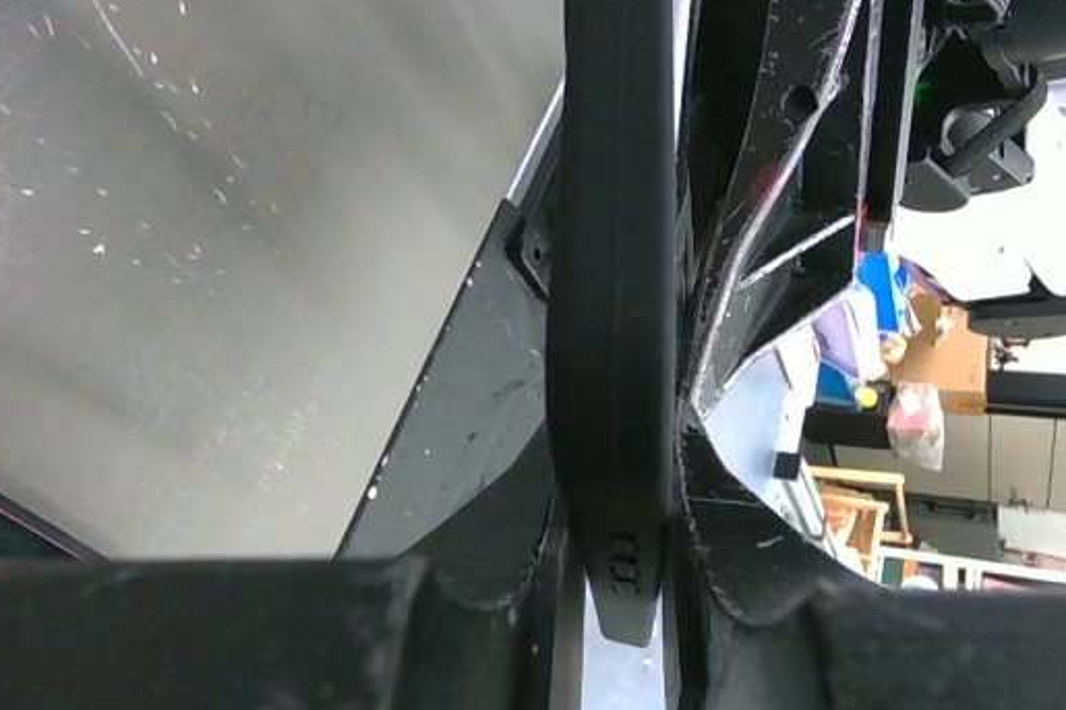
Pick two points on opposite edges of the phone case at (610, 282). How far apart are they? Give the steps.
Real size ≈ 1.2 cm
Edges: (549, 282), (677, 282)
Apparent size = 677 - 549 = 128 px
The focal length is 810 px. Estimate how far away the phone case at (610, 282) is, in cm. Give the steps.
Depth = focal length · real size / apparent size = 810 · 1.2 / 128 = 7.6 cm
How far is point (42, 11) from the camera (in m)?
0.200
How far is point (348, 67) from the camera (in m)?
0.293
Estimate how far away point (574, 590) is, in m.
0.099
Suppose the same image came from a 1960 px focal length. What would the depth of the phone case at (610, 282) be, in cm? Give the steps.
Depth = focal length · real size / apparent size = 1960 · 1.2 / 128 = 18.4 cm
